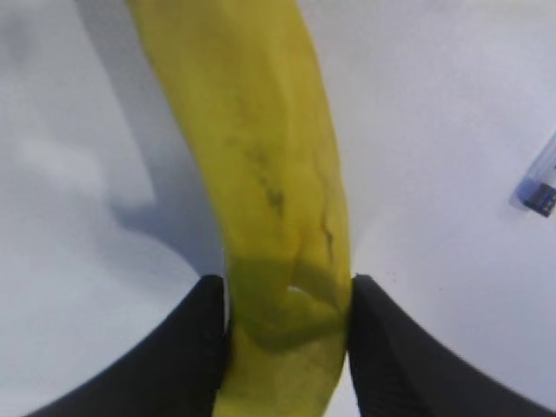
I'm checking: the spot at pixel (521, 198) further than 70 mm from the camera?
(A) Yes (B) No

(A)

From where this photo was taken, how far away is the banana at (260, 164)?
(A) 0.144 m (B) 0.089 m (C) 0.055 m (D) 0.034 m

(B)

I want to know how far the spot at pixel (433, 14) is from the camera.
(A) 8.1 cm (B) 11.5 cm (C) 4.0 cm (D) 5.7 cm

(B)

